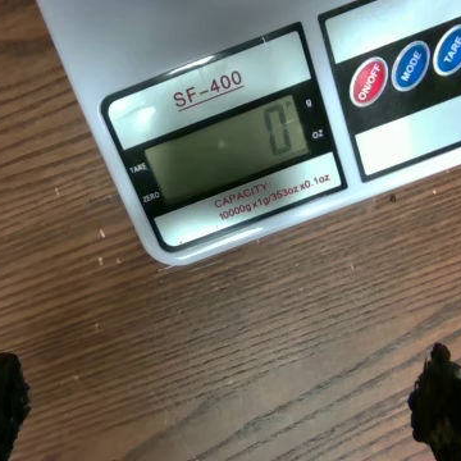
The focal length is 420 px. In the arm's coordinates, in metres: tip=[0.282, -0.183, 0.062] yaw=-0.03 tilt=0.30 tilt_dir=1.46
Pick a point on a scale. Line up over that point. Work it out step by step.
Scale: pixel (274, 108)
Spot straight below the gripper: (223, 289)
Offset right in the picture ≈ 0.015 m
Offset up in the picture ≈ 0.067 m
Picture right, in the arm's axes = (cos(yaw), sin(yaw)) = (cos(-0.03), sin(-0.03)) = (1.000, -0.030)
Picture up, in the arm's axes = (-sin(yaw), cos(yaw)) = (0.030, 1.000)
Move = offset right · picture right + offset up · picture up = 0.015 · (1.000, -0.030) + 0.067 · (0.030, 1.000) = (0.017, 0.067) m
Target = tip + move = (0.282, -0.183) + (0.017, 0.067) = (0.299, -0.116) m
Distance to move = √(0.017² + 0.067²) = 0.069 m
Lined up to begin with (within 0.02 m)? 0.069 ≥ 0.02, so no
